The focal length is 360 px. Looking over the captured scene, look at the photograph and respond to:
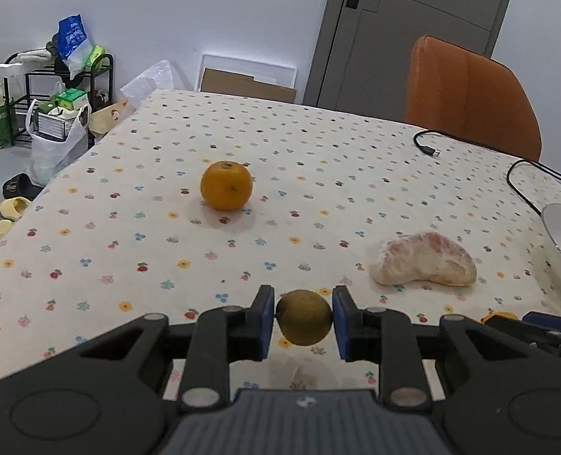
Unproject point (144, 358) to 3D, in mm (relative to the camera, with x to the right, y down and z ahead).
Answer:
(-32, 30, 74)

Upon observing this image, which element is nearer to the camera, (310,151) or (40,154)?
(310,151)

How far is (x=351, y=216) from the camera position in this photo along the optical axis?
292mm

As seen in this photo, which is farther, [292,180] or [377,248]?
[292,180]

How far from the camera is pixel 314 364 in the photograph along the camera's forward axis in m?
0.175

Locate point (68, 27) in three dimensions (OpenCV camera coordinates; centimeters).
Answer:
(-102.0, -91.5, 124.4)

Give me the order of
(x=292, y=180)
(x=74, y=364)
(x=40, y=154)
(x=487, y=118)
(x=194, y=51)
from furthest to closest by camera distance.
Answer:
1. (x=194, y=51)
2. (x=40, y=154)
3. (x=487, y=118)
4. (x=292, y=180)
5. (x=74, y=364)

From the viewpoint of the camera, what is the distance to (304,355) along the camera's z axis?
179 mm

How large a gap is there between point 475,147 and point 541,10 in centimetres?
124.4

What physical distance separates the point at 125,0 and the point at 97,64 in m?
0.350

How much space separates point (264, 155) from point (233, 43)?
55.85 inches

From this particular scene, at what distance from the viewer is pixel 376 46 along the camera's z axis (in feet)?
4.851

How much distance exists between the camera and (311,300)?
134 mm

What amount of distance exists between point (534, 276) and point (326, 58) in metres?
1.521

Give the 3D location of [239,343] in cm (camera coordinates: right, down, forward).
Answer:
(-1.2, 3.4, 9.9)

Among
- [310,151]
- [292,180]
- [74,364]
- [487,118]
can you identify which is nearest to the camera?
[74,364]

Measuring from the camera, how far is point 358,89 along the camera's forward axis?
161.0 centimetres

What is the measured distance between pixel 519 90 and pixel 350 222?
2.405 ft

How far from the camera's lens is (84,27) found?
55.13 inches

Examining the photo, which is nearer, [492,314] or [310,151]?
[492,314]

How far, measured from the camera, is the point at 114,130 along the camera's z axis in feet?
1.103

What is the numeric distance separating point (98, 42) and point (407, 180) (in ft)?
5.828

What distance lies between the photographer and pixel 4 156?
4.923ft
